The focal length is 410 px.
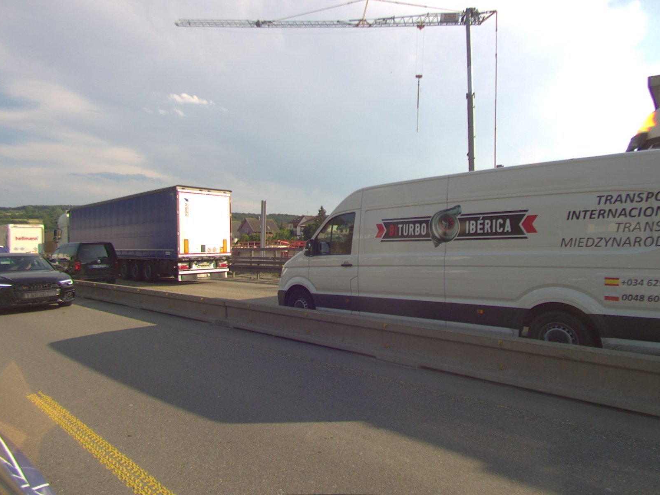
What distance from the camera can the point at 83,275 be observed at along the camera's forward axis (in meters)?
15.7

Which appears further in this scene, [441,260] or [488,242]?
[441,260]

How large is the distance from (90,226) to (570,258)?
962 inches

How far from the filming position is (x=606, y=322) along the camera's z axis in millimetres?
4526

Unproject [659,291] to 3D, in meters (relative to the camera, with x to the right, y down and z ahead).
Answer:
(3.41, 0.44, 4.22)

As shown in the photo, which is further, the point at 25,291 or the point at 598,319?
the point at 25,291

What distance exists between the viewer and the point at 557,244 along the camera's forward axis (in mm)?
4896

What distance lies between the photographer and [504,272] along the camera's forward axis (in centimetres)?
527

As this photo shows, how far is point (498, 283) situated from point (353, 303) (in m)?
2.44

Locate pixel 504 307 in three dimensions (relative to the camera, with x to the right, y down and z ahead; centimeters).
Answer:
(223, 75, 526)

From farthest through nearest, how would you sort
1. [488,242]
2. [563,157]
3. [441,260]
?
1. [441,260]
2. [488,242]
3. [563,157]

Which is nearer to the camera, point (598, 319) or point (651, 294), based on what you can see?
point (651, 294)

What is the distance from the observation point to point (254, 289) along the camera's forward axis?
15.3 m

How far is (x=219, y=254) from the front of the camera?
17.5m

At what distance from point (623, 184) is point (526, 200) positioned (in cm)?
101

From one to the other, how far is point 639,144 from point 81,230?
2668 centimetres

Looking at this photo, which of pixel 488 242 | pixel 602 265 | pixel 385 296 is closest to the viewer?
pixel 602 265

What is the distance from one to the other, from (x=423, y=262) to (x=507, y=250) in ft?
3.98

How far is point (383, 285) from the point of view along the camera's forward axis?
6.52 metres

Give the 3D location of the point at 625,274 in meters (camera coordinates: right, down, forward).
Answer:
(3.21, 0.28, 4.43)

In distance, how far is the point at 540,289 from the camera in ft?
16.3

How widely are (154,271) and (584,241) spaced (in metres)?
17.2

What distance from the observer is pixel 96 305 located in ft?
37.5
